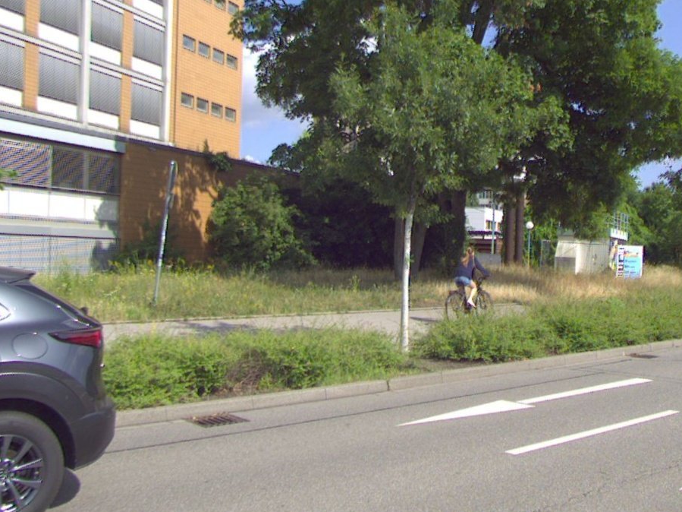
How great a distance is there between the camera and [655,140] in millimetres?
22029

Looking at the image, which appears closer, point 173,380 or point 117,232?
point 173,380

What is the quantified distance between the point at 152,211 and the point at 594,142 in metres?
15.7

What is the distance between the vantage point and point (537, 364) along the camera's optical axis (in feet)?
37.6

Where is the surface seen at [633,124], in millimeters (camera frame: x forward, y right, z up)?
(25299, 9994, 4314)

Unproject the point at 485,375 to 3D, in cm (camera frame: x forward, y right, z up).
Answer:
(1039, 201, -161)

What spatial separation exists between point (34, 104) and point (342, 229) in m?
17.5

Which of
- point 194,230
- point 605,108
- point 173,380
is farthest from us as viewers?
point 194,230

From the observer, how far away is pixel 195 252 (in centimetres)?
2993

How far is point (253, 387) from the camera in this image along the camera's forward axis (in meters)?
8.70

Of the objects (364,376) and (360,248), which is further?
(360,248)

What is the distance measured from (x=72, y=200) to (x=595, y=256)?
23.5 m

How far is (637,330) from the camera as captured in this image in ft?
45.5

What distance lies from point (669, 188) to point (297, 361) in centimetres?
1335

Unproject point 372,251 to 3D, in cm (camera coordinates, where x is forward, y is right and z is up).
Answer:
(3782, 160, 21)

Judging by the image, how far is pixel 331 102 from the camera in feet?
35.3

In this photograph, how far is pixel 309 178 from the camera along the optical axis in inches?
832

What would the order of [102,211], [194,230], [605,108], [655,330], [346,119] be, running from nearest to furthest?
[346,119] → [655,330] → [605,108] → [102,211] → [194,230]

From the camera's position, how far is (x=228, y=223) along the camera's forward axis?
1183 inches

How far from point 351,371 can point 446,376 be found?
1499 mm

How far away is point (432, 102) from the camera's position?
10.1 meters

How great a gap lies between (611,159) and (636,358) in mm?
15597

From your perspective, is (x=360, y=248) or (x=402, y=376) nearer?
(x=402, y=376)
